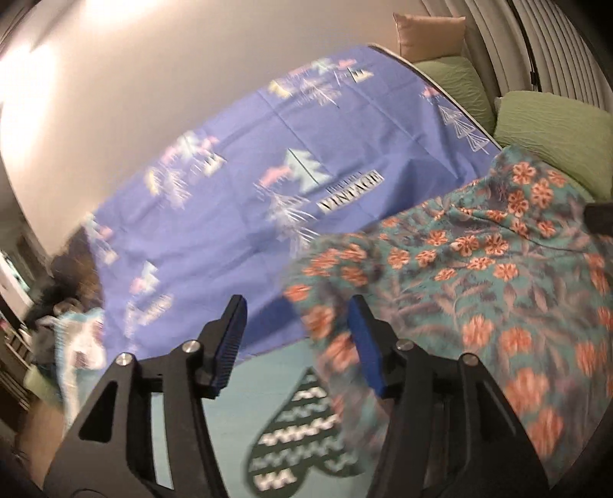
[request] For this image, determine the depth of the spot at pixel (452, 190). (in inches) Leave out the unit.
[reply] 17.7
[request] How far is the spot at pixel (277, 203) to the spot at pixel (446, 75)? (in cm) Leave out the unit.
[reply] 85.8
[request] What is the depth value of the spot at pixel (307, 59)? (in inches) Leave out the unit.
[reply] 30.0
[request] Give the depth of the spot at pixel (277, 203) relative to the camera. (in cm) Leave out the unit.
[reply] 56.8
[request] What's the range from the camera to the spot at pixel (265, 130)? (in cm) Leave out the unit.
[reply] 70.0
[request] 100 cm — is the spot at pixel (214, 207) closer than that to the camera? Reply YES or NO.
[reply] YES
